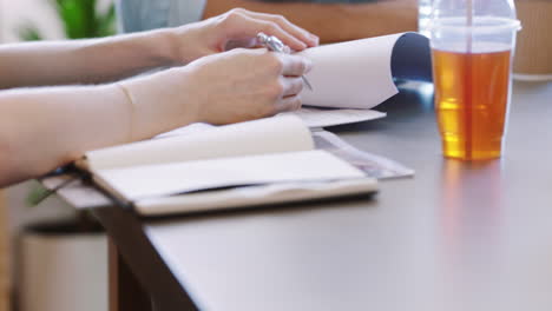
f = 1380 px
[request] How long is the amber iced tea, as best you can tell?
[reply] 0.10 m.
[request] Grasp planning: width of the amber iced tea?
[reply] 0.06 m.
[request] Please report the distance between the lens and the amber iced tea.
[reply] 1.23 m.
